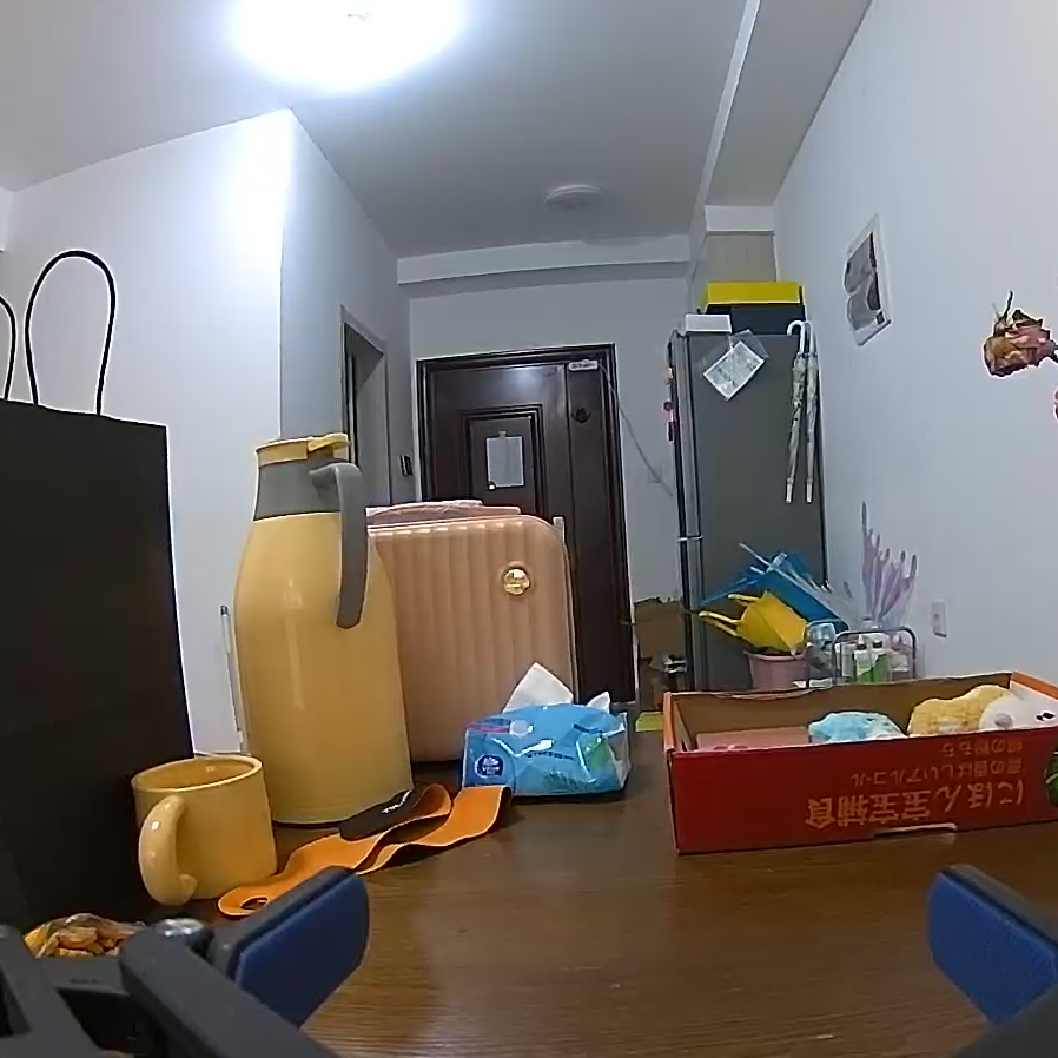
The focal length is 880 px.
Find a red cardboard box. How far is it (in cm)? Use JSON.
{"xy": [904, 804], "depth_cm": 57.1}
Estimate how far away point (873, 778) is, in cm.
56.7
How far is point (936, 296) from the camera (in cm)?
205.0
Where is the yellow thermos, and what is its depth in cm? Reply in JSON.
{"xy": [315, 639], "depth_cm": 65.4}
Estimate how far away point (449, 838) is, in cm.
63.1
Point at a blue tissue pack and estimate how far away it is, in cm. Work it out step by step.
Pixel: (550, 756)
Edge pixels: (462, 756), (626, 748)
Size in pixels = sqrt((626 - 462)^2 + (756 - 748)^2) = 164 px
Physical size: about 13.7 cm
Depth = focal length * physical size / size in pixels = 880 * 13.7 / 164 = 73.5 cm
